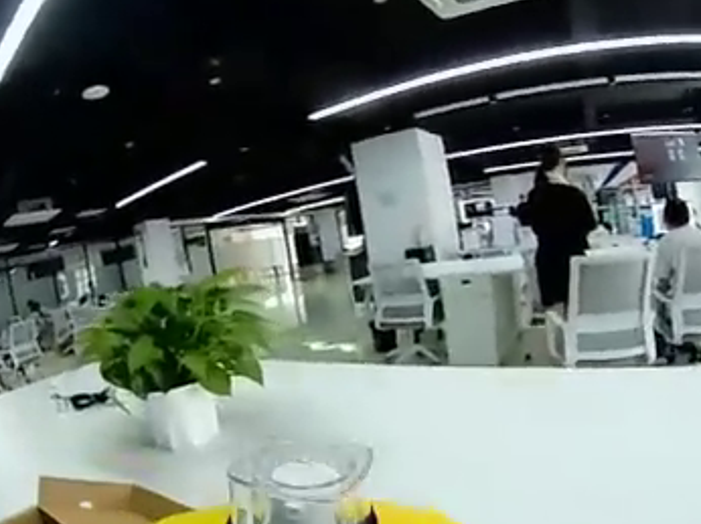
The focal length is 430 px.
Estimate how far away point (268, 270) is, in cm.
546.1
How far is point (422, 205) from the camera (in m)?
5.21
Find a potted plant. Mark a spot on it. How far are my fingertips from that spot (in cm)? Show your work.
Where the fingertips would meet: at (337, 493), depth ≈ 12.8 cm
Potted plant: at (171, 346), depth ≈ 71.8 cm
Ahead = object depth − fingertip depth = 71.8 − 12.8 = 59.0 cm
Right of the fingertips ≈ -23.9 cm
Down from the fingertips ≈ -0.7 cm
Total distance = √(ahead² + right² + down²) = √(59.0² + (-23.9)² + (-0.7)²) = 63.7 cm
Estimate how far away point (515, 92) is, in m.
4.08
